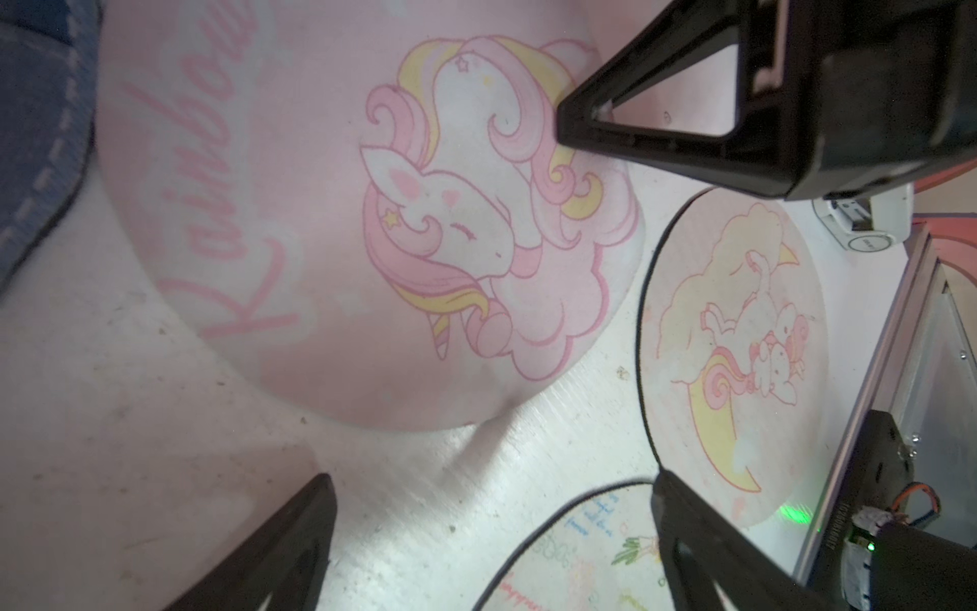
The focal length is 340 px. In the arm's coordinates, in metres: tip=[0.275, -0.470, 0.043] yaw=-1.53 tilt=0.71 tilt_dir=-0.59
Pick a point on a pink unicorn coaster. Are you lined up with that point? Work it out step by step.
Pink unicorn coaster: at (368, 223)
Going straight down, the gripper lands at: (454, 461)
Offset right in the image ≈ -0.031 m
Offset up in the image ≈ 0.074 m
Image right, in the arm's axes = (cos(yaw), sin(yaw)) = (cos(-1.53), sin(-1.53)) = (0.041, -0.999)
Image up, in the arm's axes = (-sin(yaw), cos(yaw)) = (0.999, 0.041)
Move = offset right × image right + offset up × image up = -0.031 × (0.041, -0.999) + 0.074 × (0.999, 0.041) = (0.073, 0.034) m
New position = tip + move = (0.275, -0.470) + (0.073, 0.034) = (0.348, -0.436) m
Length of the move = √(0.073² + 0.034²) = 0.081 m
Lined up (within 0.02 m)? 0.081 ≥ 0.02, so no
